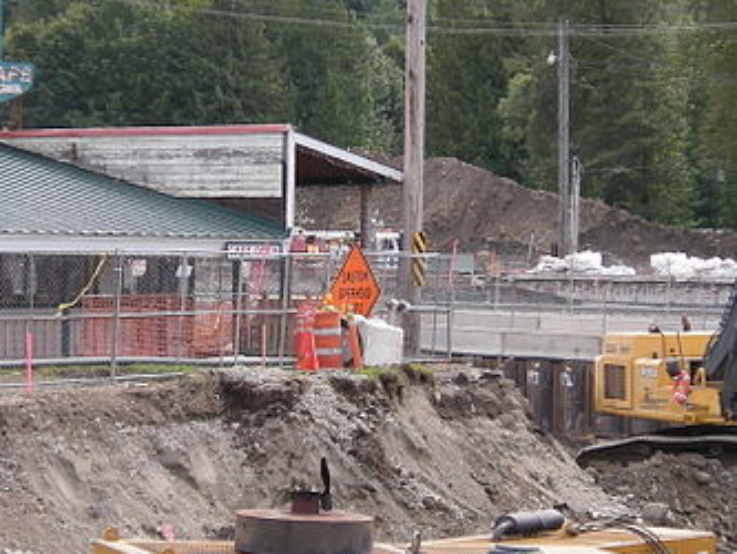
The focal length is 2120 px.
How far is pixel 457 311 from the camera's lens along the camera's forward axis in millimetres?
48789

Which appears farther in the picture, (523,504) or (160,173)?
(160,173)

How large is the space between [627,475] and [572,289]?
73.2 ft

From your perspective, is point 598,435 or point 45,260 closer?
point 45,260

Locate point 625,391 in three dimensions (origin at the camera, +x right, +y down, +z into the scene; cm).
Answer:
(394, 175, 3263)

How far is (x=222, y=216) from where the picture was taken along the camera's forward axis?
36.2 m

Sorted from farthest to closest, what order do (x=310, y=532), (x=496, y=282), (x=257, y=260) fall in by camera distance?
1. (x=496, y=282)
2. (x=257, y=260)
3. (x=310, y=532)

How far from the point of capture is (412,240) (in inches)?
1174

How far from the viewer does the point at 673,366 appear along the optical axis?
103 ft

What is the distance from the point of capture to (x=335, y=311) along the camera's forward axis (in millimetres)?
28887

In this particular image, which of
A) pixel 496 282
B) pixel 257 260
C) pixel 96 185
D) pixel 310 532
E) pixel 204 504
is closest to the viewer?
pixel 310 532

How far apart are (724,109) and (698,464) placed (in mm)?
46928

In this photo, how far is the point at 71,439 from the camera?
23.4 meters

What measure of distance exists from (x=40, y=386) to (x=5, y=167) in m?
11.7

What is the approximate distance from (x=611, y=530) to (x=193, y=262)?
1446cm

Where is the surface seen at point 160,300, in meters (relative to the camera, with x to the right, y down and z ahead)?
(-2.80, 0.31, 28.43)

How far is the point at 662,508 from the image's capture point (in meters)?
29.7

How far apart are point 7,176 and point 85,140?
9.54 ft

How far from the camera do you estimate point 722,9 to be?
255 ft

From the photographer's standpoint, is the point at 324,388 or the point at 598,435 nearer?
the point at 324,388

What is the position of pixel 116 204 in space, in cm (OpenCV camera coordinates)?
(-420, -120, 3522)

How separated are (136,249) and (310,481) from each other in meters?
8.97

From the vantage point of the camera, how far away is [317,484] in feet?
82.5
